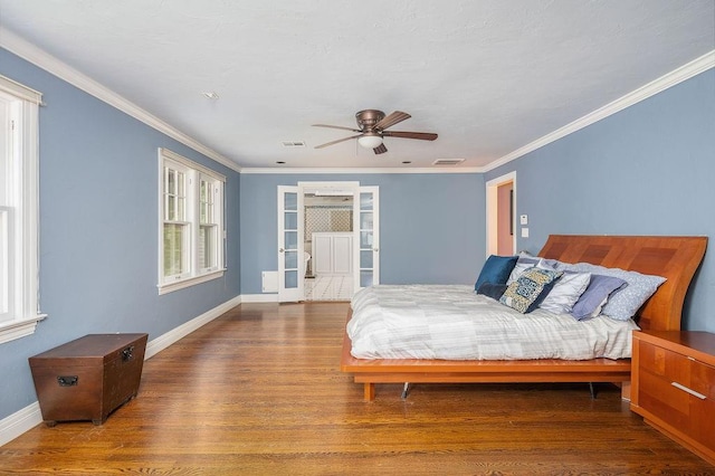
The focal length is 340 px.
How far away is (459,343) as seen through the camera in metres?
2.36

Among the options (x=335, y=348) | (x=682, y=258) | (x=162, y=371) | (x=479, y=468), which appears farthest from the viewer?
(x=335, y=348)

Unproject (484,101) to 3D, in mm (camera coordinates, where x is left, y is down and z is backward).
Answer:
(-1106, -1194, -2934)

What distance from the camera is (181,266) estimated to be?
13.7 ft

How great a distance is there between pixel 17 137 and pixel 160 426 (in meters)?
1.97

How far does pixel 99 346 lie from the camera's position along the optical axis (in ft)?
7.34

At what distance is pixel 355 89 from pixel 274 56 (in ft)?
2.35

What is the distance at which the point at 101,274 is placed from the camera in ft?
8.77

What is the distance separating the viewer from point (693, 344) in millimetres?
1894

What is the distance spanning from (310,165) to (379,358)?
3908 millimetres

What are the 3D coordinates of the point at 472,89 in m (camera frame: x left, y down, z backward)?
(-0.92, -1.19, -2.70)

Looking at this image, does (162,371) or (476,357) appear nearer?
(476,357)

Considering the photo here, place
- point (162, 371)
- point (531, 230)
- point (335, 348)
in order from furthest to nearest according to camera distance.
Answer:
point (531, 230) → point (335, 348) → point (162, 371)

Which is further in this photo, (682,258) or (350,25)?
(682,258)

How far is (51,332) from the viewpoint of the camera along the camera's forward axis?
2227mm

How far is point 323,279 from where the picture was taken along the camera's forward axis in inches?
346

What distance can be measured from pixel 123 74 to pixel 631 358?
4.04 meters

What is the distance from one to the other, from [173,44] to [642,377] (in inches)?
139

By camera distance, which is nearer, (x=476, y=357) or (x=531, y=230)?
(x=476, y=357)

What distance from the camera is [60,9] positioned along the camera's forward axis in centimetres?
172

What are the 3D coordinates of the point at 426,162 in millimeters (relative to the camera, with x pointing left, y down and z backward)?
(-1103, -1210, -5398)

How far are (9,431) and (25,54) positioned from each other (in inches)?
88.1

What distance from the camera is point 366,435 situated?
2.04 m
